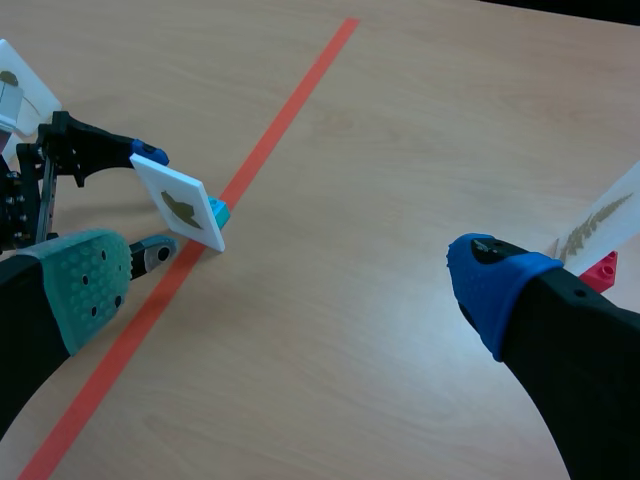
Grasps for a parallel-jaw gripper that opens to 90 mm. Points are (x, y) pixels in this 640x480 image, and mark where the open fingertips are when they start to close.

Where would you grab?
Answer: [[157, 214], [192, 173]]

